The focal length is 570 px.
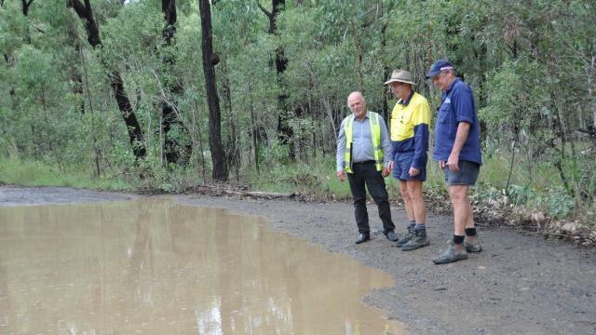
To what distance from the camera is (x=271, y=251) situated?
724 cm

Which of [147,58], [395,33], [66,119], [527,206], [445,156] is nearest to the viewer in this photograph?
[445,156]

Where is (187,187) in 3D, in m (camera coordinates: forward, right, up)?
(15.05, -2.91, -0.53)

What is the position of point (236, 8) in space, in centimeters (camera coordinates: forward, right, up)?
(1582, -171, 440)

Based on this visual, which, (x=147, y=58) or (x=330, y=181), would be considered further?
(x=147, y=58)

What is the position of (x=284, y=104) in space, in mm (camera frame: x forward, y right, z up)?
(17266, -408, 1900)

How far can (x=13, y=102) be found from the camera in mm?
25156

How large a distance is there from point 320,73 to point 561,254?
1033cm

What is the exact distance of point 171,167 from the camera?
16.1m

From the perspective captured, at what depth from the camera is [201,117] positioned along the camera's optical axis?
670 inches

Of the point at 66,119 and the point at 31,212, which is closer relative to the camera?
the point at 31,212

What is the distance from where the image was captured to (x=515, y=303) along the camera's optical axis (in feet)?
15.2

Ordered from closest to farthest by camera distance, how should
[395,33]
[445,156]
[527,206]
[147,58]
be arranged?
[445,156] → [527,206] → [395,33] → [147,58]

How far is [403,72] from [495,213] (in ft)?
8.90

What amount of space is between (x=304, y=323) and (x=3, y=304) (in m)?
2.87

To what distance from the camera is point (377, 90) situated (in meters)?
16.6

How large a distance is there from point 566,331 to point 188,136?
13.9 m

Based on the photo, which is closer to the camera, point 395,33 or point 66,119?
point 395,33

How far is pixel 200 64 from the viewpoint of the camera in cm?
1680

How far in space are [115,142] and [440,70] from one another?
1418 centimetres

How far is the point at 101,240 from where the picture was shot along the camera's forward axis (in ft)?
27.9

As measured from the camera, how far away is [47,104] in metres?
24.0

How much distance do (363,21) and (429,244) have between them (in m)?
8.49
